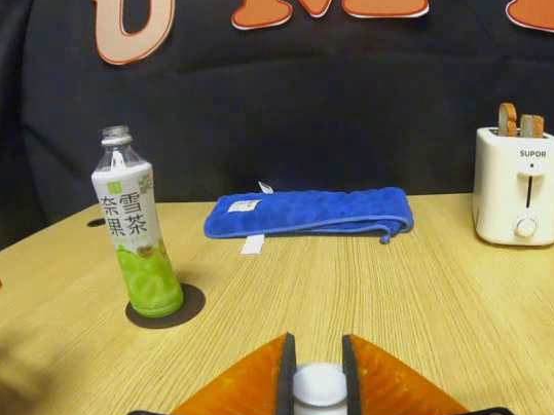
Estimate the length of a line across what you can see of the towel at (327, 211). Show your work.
Real span ≈ 36.7 cm
Edges: (204, 222), (410, 205)
Apparent span = √((410 - 204)² + (222 - 205)²) = 207 px
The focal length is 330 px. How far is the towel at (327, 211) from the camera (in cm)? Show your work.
Depth = focal length · real span / apparent span = 330 · 36.7 / 207 = 58.5 cm
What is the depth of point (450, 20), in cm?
52.0
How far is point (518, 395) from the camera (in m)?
0.162
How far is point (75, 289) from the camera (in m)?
0.336
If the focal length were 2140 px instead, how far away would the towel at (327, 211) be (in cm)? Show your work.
Depth = focal length · real span / apparent span = 2140 · 36.7 / 207 = 379.4 cm
